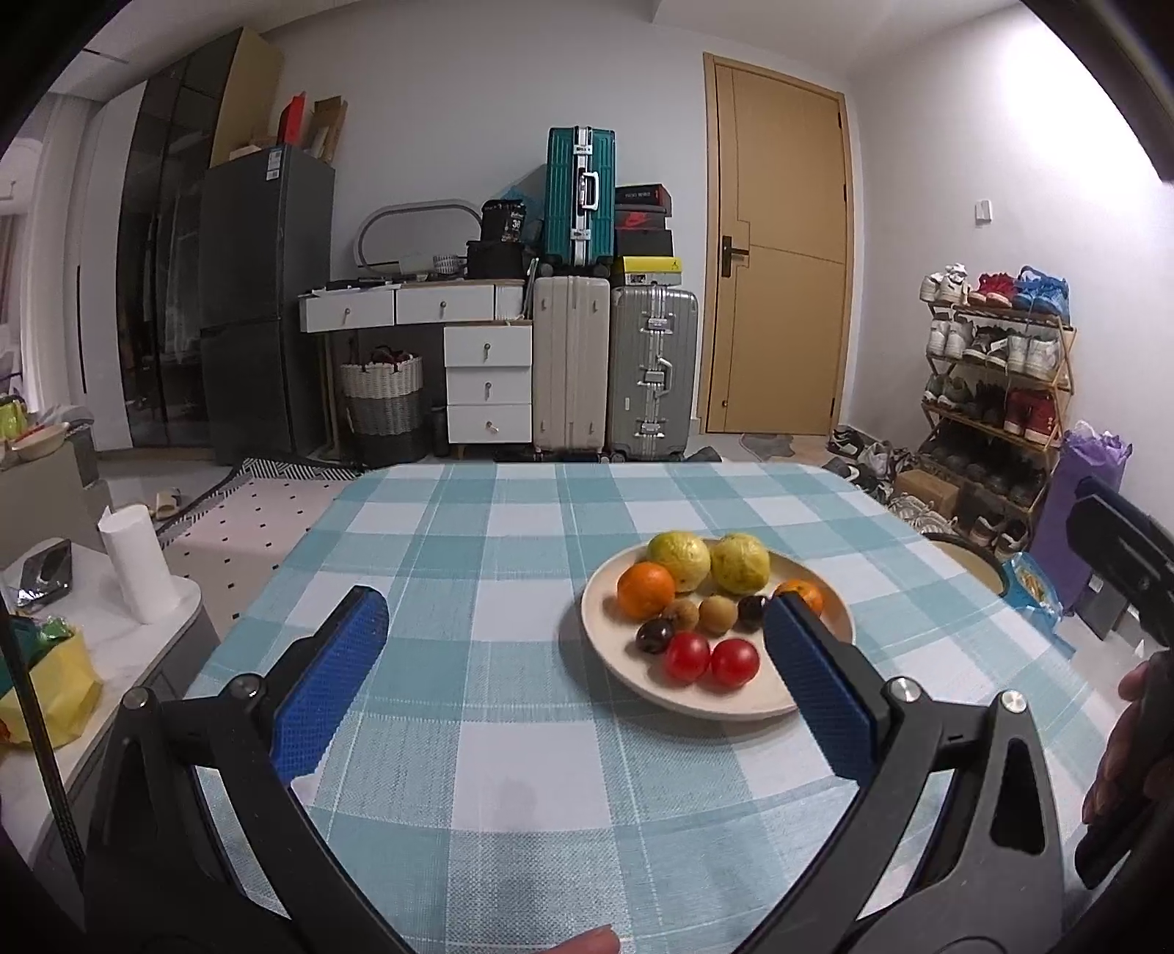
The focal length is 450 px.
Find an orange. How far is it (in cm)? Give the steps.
Pixel: (646, 588)
Opposite edges: (623, 611), (665, 569)
Size in the image = √((665 - 623)² + (611 - 569)²) = 59 px
Actual size ≈ 4.3 cm
Distance = focal length · actual size / size in the image = 450 · 4.3 / 59 = 32.8 cm
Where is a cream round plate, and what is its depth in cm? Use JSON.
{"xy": [764, 697], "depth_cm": 23.5}
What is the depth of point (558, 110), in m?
1.724
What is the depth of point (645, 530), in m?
0.454
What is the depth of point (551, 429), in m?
1.805
